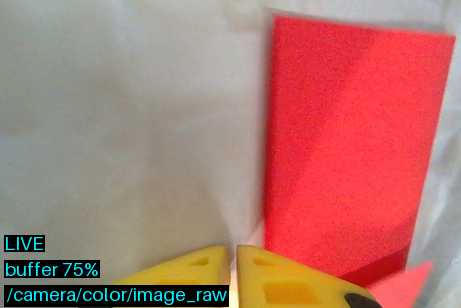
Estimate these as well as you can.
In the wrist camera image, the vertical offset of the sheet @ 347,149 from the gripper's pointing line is 2.0 cm up.
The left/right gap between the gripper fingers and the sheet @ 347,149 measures 4.2 cm to the right.
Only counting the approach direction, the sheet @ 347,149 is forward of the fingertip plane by 3.2 cm.
